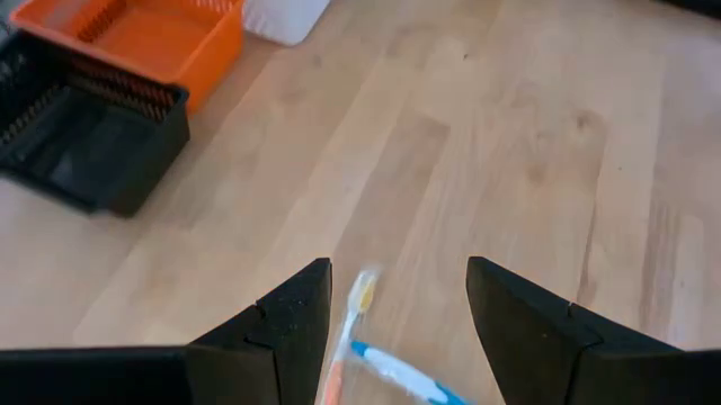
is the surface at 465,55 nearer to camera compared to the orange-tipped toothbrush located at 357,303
Nope
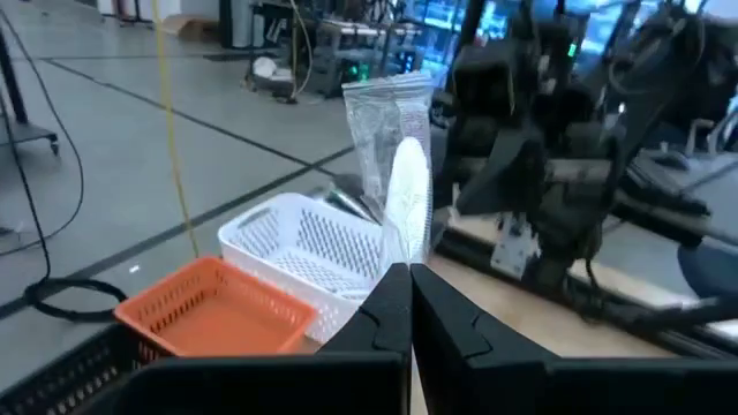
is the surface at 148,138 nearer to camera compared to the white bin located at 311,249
Nope
